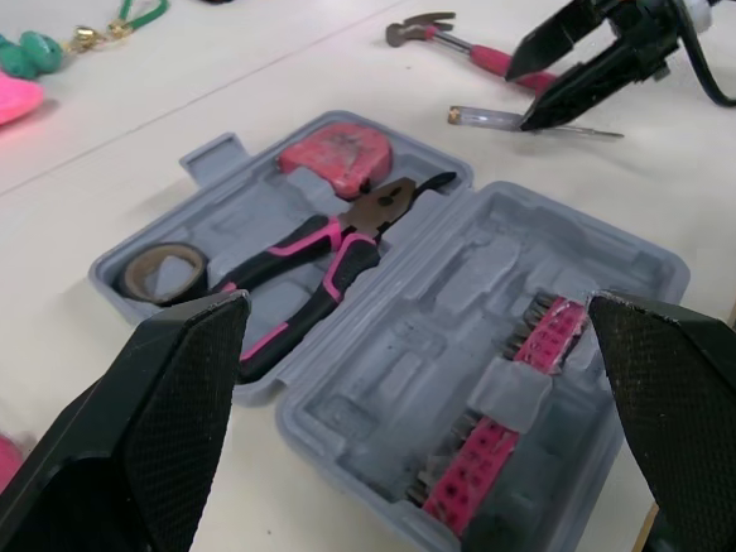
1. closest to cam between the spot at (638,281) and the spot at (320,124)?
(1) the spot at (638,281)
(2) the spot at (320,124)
1
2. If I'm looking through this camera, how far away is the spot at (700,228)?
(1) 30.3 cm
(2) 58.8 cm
1
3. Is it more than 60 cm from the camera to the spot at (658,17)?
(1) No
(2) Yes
1
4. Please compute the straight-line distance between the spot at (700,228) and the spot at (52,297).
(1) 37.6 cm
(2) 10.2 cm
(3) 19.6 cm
1
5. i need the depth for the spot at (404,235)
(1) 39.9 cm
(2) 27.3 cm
2
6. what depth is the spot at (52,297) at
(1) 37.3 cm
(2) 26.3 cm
2
